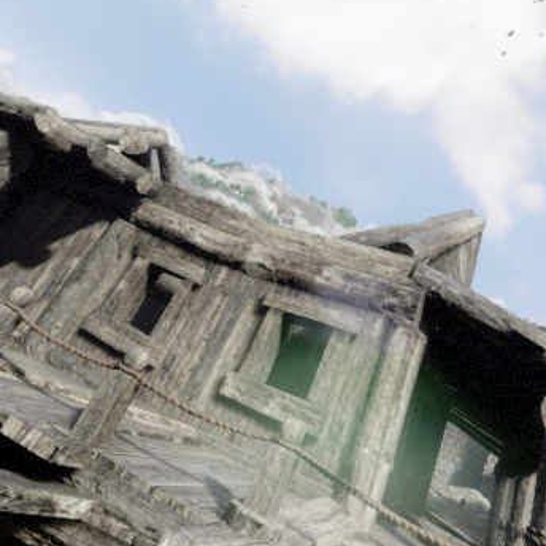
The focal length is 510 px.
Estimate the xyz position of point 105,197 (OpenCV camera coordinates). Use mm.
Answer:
(-2575, -1213, 8538)

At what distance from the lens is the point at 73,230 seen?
856 centimetres

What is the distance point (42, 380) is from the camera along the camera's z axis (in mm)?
5497

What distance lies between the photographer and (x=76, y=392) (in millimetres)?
5605

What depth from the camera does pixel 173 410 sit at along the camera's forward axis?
6548 mm

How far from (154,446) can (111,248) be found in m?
3.82

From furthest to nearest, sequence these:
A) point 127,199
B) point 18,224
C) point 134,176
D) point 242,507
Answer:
point 18,224, point 127,199, point 134,176, point 242,507

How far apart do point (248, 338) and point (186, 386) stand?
3.07 ft

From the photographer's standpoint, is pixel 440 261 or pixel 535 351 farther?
pixel 440 261

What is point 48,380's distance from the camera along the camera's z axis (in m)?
5.52

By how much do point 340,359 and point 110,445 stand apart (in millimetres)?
2680

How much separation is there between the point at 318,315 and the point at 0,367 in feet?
10.7

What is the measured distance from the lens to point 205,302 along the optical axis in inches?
283

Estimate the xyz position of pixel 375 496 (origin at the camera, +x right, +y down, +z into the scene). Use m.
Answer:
(1.09, 2.32, 5.31)

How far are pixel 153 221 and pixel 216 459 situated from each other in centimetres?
378

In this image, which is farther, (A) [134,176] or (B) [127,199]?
(B) [127,199]

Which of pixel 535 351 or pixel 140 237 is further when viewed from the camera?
pixel 140 237

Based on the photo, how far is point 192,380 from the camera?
21.9ft

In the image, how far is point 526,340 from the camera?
5.32m

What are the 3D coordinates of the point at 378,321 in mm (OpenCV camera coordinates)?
(1319, 595, 6156)

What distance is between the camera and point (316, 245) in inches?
274

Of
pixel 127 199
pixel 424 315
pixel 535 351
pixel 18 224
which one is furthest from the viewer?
pixel 18 224

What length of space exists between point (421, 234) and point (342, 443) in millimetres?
3228
